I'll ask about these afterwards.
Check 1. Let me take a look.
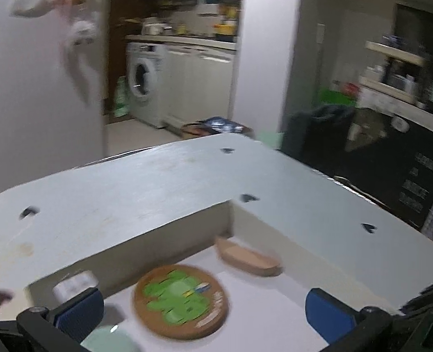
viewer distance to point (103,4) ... 0.951 meters
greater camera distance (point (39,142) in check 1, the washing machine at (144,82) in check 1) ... the washing machine at (144,82) in check 1
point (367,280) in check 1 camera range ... 0.350 meters
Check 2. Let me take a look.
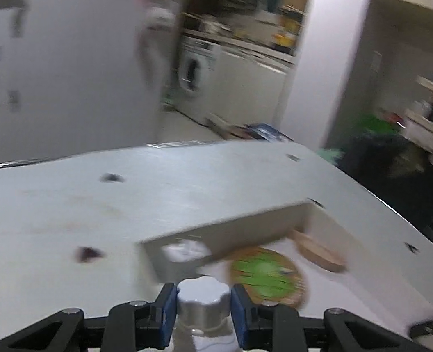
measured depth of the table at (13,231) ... 0.313 meters
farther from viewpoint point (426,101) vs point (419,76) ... point (419,76)
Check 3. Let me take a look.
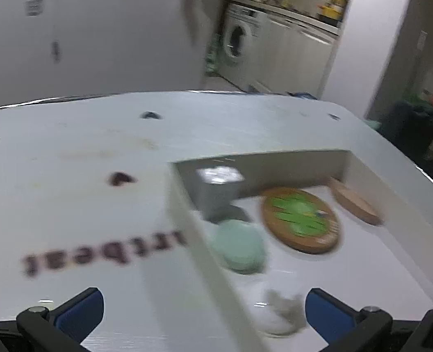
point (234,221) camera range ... 0.286 meters
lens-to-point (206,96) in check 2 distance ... 2.811 meters
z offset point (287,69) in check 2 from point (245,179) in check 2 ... 1.460 meters
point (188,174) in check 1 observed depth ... 0.550 meters
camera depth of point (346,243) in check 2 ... 0.382 meters
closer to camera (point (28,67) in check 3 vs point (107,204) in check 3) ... point (107,204) in check 3
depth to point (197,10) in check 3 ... 1.035 meters
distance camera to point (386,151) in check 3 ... 0.585 meters
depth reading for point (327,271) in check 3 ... 0.278 meters
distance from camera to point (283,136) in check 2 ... 1.993 meters
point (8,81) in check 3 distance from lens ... 0.870 meters
